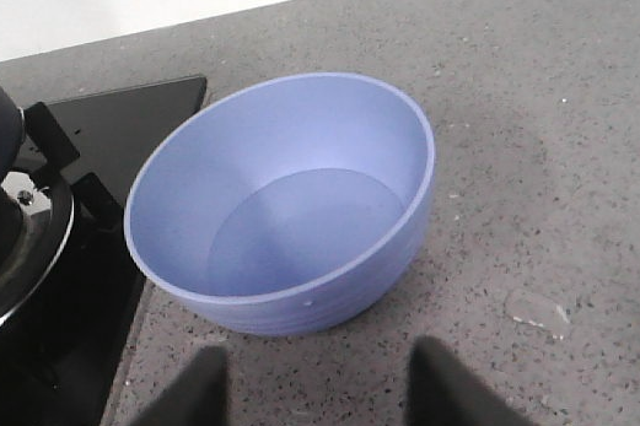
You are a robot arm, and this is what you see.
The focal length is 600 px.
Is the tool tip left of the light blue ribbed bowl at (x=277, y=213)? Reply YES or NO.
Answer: NO
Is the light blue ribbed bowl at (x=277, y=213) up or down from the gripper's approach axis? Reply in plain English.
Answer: The gripper should go down.
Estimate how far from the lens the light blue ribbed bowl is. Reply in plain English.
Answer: Somewhere near 0.345 meters.
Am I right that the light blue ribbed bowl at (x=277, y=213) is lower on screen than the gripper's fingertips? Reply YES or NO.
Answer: NO.
